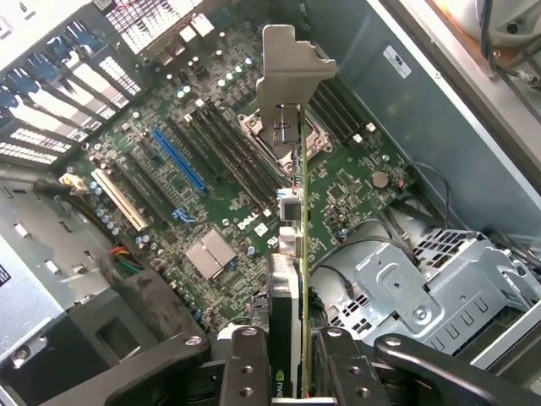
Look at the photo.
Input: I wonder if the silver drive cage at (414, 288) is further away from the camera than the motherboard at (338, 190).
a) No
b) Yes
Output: a
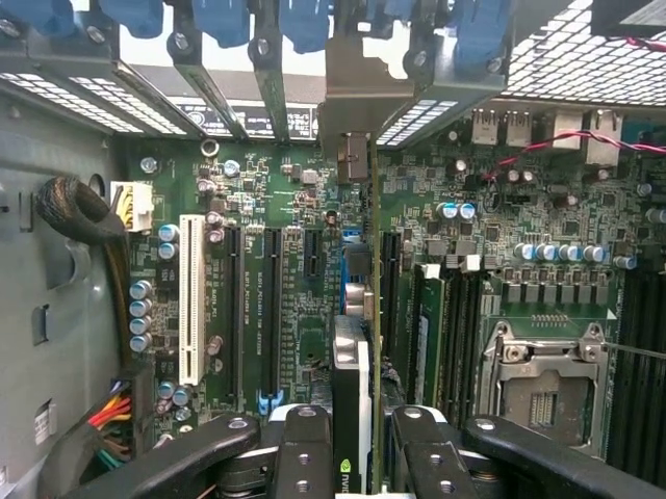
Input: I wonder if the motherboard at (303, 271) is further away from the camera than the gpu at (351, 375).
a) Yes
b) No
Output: a
